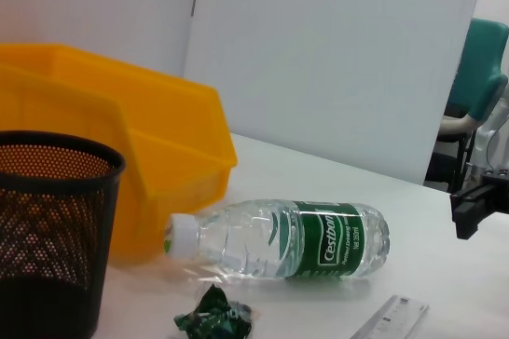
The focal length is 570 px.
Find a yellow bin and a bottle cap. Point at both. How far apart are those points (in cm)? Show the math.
Yellow bin: pixel (164, 121), depth ≈ 52.2 cm
Bottle cap: pixel (181, 240), depth ≈ 39.1 cm
Offset across the image ≈ 9.6 cm
Depth offset = 52.2 − 39.1 = 13.1 cm
Total distance = √(offset across the image² + depth offset²) = √(9.6² + 13.1²) = 16.2 cm
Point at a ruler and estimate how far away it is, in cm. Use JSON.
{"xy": [388, 329], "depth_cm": 40.9}
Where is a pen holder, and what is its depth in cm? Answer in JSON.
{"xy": [38, 183], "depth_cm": 27.2}
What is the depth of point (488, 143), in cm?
202.5
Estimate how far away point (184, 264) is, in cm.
43.6
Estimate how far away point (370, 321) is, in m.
0.413
